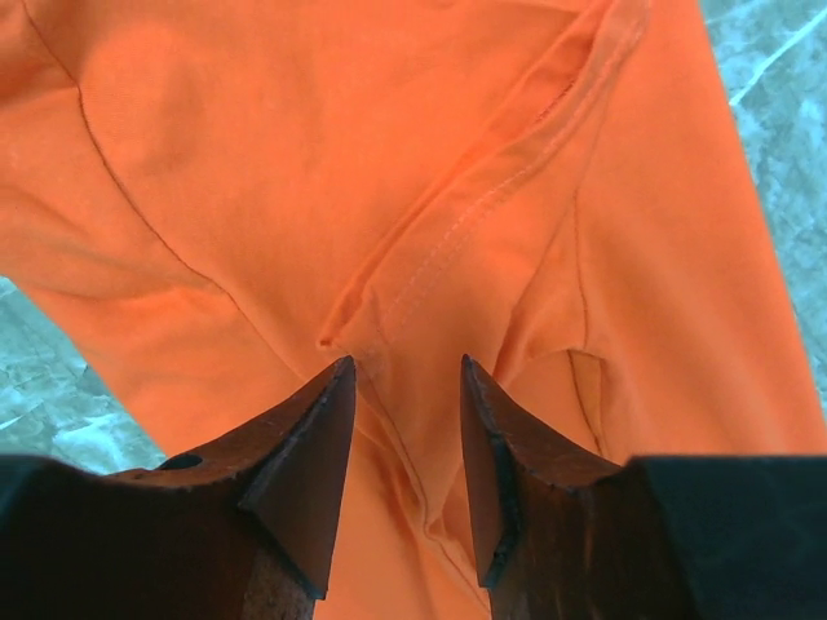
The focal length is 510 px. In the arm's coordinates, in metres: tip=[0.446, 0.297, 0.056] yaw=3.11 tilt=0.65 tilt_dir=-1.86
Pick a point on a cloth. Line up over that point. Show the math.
Cloth: pixel (256, 193)
Spot straight below the gripper: (396, 347)
Error right in the picture ≈ -0.042 m
Error up in the picture ≈ 0.051 m
Picture right, in the arm's axes = (cos(yaw), sin(yaw)) = (cos(3.11), sin(3.11)) = (-1.000, 0.032)
Picture up, in the arm's axes = (-sin(yaw), cos(yaw)) = (-0.032, -1.000)
Move = error right × picture right + error up × picture up = -0.042 × (-1.000, 0.032) + 0.051 × (-0.032, -1.000) = (0.040, -0.052) m
Goal = tip + move = (0.446, 0.297) + (0.040, -0.052) = (0.486, 0.245) m
Distance to move = √(0.040² + (-0.052)²) = 0.066 m
Lined up before moving (within 0.02 m)? 0.066 ≥ 0.02, so no
